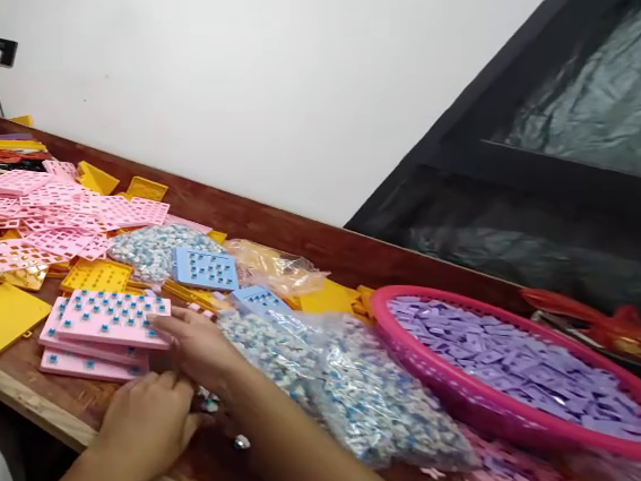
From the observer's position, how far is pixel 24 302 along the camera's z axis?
0.417 metres

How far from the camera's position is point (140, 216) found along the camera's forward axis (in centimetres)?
75.4

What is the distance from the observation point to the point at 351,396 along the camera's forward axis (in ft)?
1.998

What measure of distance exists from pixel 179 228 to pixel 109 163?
0.339 m

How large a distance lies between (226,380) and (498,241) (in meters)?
0.955

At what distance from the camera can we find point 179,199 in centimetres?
91.6

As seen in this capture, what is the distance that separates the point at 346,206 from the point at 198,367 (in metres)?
0.765

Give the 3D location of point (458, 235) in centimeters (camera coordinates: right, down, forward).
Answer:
(30.1, -2.6, 121.9)

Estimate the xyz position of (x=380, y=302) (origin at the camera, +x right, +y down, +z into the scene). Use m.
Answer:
(0.085, 0.133, 0.763)

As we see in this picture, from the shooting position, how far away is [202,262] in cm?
70.9

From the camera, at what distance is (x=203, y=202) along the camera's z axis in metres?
0.911

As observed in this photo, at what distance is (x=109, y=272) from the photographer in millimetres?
588

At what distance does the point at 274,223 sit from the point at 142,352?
600 mm

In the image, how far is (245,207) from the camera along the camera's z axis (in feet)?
3.052

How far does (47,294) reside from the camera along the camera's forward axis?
48.0cm

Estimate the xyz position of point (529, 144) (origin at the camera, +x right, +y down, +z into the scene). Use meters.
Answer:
(0.405, -0.289, 1.125)
